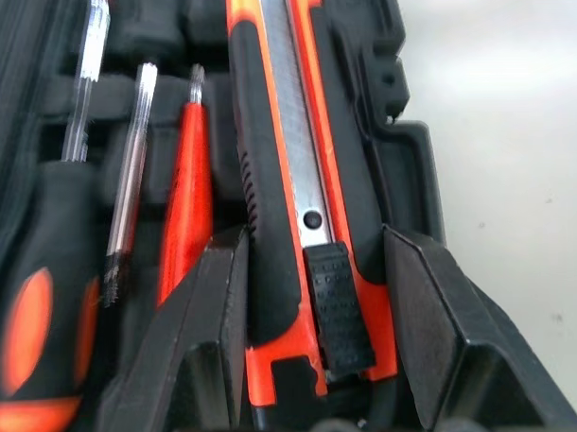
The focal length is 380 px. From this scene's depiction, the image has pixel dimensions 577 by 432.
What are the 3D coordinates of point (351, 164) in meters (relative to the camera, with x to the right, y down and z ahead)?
(0.018, -0.015, 0.106)

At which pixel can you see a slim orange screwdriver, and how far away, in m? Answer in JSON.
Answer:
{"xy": [186, 204], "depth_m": 0.103}

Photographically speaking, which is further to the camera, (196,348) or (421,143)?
(421,143)

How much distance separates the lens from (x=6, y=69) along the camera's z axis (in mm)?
117

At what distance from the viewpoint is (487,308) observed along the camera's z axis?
6.6cm

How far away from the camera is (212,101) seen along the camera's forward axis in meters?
0.122

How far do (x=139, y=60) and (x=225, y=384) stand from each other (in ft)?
0.370

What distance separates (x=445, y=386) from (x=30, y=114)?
0.135 metres

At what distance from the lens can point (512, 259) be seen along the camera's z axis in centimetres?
11.2

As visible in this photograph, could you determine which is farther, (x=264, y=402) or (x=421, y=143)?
(x=421, y=143)

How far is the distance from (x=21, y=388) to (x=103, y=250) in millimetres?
38

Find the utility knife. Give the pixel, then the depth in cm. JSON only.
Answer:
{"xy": [286, 181], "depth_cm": 10.5}

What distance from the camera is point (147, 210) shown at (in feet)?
0.357

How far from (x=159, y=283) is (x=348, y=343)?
0.168ft

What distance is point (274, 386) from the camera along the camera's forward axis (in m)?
0.086

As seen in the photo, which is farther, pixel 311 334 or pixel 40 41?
pixel 40 41

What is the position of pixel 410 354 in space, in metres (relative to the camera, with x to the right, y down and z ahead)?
(0.027, 0.031, 0.083)

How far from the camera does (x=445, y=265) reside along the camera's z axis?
7.5cm

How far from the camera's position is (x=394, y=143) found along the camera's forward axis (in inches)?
4.46
